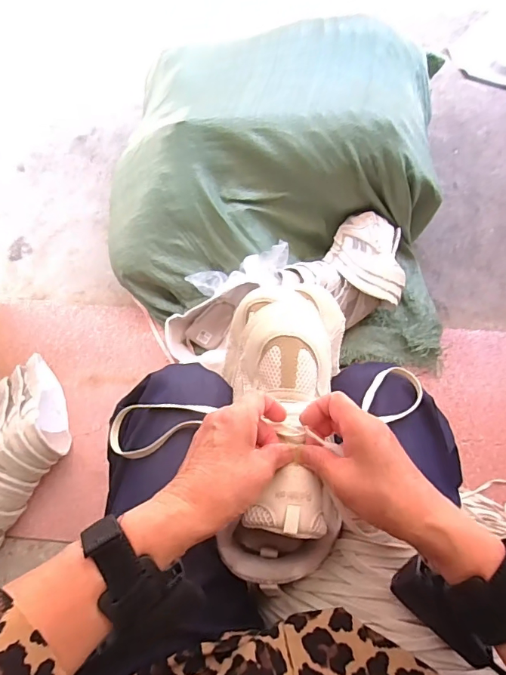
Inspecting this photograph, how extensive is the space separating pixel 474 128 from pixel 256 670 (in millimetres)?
1482

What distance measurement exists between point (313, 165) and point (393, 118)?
0.566 ft

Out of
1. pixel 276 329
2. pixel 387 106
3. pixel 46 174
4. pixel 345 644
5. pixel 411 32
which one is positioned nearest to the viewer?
pixel 345 644

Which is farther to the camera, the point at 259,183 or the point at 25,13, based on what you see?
the point at 25,13

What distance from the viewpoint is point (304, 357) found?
409 millimetres

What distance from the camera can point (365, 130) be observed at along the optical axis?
2.787 ft

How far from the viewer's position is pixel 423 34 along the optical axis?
157.5 cm

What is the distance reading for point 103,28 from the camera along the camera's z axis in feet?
6.098

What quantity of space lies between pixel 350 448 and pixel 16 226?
110.4cm

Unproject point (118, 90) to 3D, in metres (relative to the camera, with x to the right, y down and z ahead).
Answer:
(-0.445, -0.822, 1.475)

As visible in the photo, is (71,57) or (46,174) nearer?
(46,174)

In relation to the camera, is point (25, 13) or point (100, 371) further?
point (25, 13)

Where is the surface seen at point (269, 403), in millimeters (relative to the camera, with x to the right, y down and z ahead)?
(14, 53, 359)

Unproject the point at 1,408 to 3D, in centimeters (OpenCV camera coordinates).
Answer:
(-44.6, 12.7, 78.9)

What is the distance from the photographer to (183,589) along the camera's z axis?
29.4 centimetres

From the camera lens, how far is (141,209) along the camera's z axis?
2.836ft

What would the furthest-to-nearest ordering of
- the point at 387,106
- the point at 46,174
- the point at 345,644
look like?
the point at 46,174, the point at 387,106, the point at 345,644

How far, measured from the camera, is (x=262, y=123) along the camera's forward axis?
33.71 inches

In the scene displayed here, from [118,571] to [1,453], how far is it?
586 mm

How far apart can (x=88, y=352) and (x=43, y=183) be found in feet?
1.811

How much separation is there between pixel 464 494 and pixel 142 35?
1977 mm

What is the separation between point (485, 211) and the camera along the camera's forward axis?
117.6cm

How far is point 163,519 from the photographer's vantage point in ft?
0.869
